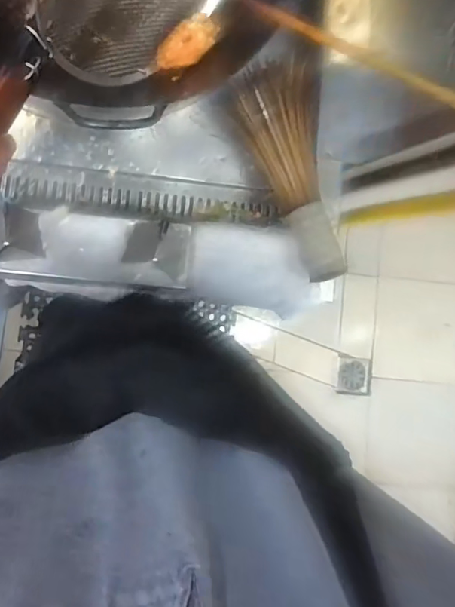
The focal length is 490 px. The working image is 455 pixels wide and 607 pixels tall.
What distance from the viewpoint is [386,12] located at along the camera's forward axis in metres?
0.603

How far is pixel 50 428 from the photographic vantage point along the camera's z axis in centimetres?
28.9

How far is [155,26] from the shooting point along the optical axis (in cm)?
51.4

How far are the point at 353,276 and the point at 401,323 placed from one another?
0.202 meters

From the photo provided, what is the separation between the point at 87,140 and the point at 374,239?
1117mm

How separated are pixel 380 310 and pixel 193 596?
1.539 metres

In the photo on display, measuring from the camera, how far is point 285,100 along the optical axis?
0.625 meters

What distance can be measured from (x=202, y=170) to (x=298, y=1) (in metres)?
0.277

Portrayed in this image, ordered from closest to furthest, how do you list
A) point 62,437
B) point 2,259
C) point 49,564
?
1. point 49,564
2. point 62,437
3. point 2,259

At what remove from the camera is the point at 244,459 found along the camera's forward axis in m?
0.292

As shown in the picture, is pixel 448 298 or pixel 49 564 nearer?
pixel 49 564

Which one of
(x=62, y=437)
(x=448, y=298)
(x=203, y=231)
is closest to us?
(x=62, y=437)

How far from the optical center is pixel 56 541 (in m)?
0.233

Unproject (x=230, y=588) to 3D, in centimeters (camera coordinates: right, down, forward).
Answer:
(-0.2, 11.4, 22.9)

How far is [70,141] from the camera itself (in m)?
0.634

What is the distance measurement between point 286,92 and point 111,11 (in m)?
0.254

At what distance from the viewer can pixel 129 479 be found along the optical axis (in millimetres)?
275

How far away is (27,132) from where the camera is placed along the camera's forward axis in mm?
614

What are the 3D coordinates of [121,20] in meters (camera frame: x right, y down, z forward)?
(-0.114, -0.308, 0.486)

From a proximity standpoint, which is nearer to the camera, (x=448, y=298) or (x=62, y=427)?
(x=62, y=427)

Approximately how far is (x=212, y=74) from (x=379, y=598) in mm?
477

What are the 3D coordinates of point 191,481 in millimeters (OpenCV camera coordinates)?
(-22, 89, 276)

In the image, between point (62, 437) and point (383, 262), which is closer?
point (62, 437)
